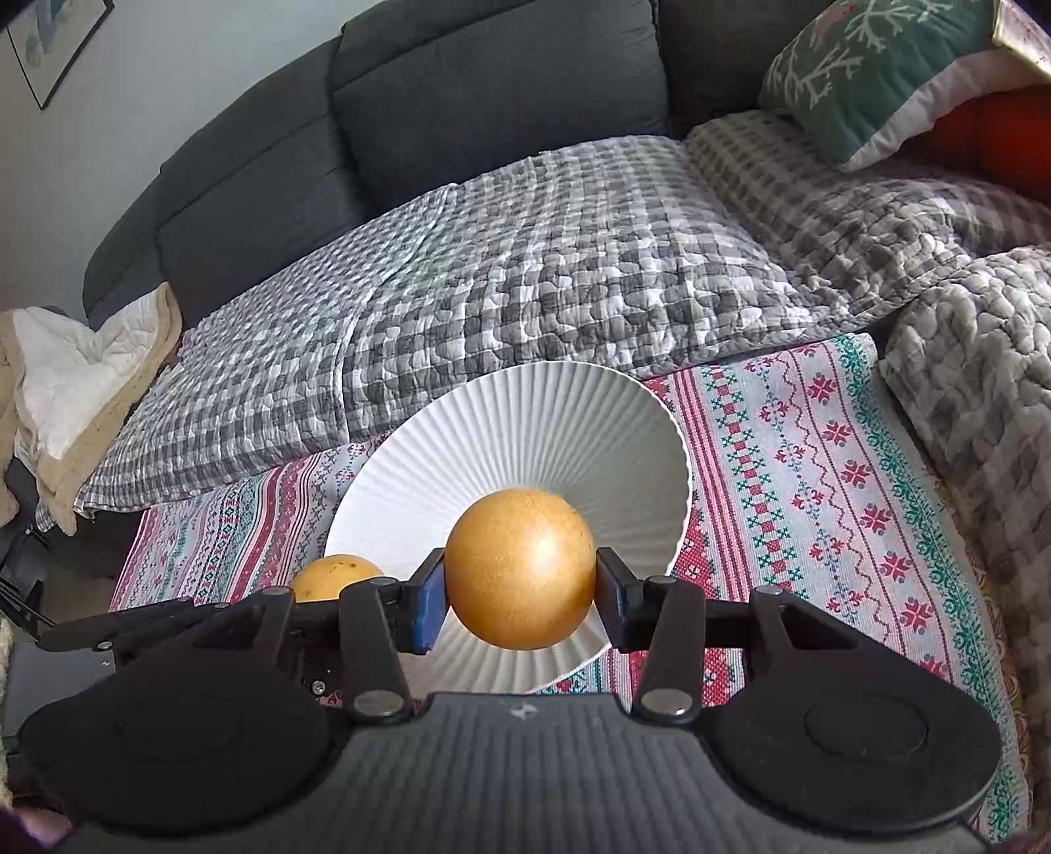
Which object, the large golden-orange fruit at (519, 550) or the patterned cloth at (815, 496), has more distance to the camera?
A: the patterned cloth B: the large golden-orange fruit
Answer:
A
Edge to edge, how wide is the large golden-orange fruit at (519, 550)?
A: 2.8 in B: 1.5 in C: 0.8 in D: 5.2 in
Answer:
B
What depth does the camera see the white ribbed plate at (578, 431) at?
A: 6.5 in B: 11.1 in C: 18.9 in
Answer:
B
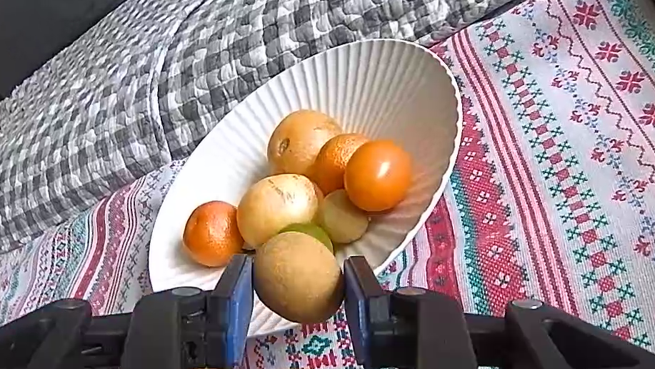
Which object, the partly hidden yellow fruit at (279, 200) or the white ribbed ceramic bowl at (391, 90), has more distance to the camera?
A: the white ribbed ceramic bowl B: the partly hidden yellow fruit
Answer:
A
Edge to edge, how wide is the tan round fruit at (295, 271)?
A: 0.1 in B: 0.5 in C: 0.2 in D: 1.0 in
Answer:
D
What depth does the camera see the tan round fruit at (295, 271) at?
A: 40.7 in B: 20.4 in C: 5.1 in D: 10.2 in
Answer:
C
